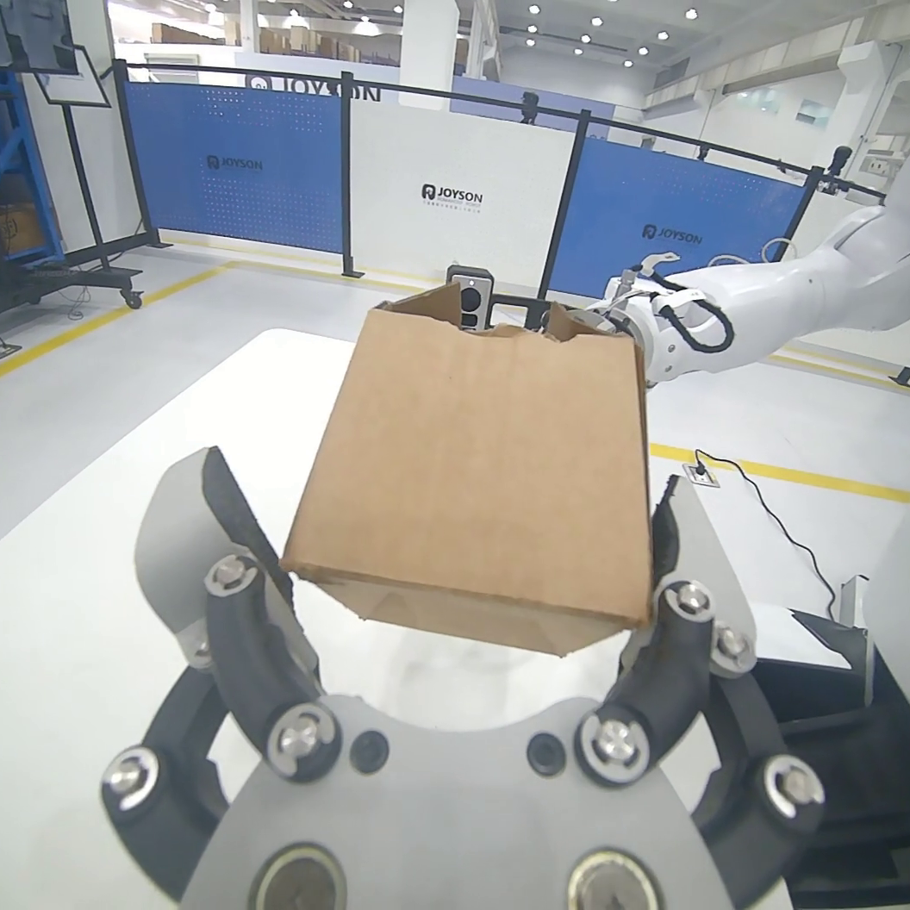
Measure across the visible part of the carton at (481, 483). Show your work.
Real size ≈ 8.3 cm
Edges: (313, 465), (648, 501)
Size in the image = √((648 - 313)² + (501 - 465)²) = 337 px
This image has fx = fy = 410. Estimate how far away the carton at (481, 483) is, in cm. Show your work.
Depth = focal length · real size / size in the image = 410 · 8.3 / 337 = 10.1 cm
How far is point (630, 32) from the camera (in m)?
4.58
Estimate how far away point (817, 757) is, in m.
0.53
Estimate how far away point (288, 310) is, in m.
2.31
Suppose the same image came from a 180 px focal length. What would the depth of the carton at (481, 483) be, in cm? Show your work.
Depth = focal length · real size / size in the image = 180 · 8.3 / 337 = 4.4 cm
